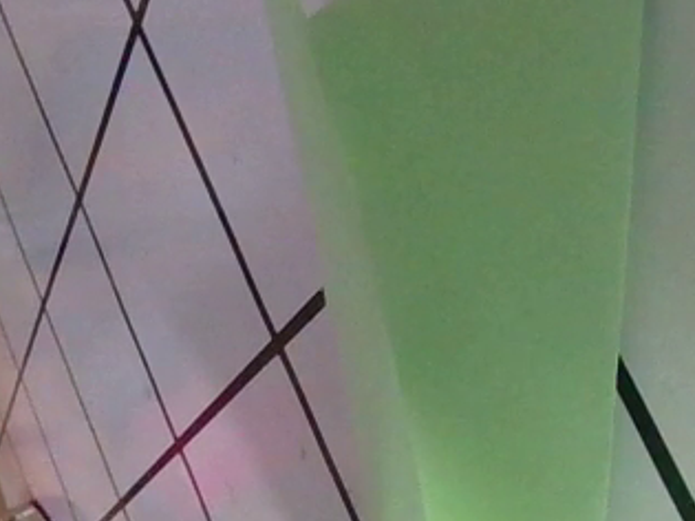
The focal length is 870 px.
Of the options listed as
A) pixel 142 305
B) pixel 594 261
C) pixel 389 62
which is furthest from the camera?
pixel 142 305

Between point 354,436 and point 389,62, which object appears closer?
point 389,62

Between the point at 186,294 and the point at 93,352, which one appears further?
the point at 93,352

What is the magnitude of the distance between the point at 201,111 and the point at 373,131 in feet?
0.357

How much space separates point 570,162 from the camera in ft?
0.341

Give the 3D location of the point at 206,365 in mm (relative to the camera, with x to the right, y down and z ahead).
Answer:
(-43, 32, 268)

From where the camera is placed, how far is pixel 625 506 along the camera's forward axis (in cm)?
13.8

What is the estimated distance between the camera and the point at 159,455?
325 millimetres

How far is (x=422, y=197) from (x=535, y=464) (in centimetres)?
4.1

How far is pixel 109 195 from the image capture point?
0.994 ft

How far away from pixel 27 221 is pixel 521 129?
33.4 centimetres

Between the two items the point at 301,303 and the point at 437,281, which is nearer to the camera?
the point at 437,281

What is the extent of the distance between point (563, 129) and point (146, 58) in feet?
0.575

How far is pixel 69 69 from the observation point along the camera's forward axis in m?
0.306

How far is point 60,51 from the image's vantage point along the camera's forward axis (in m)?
0.311

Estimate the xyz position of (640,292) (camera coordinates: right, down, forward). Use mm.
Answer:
(43, 5, 127)

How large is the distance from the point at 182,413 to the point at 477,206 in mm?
200

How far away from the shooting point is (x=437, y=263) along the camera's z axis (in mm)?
126

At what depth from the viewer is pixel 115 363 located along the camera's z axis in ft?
1.118

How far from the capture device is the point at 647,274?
0.125 meters

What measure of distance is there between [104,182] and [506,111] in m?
0.220

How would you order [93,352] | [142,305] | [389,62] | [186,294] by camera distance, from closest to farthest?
[389,62]
[186,294]
[142,305]
[93,352]

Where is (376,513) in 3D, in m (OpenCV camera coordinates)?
(0.007, 0.060, 0.203)
